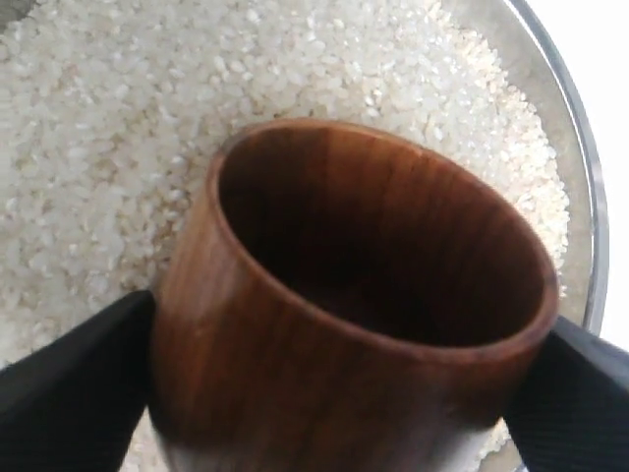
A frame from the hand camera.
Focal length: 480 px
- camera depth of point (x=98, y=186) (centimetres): 12
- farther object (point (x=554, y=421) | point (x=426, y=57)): point (x=426, y=57)
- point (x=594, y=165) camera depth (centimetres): 19
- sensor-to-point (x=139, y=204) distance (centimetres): 12
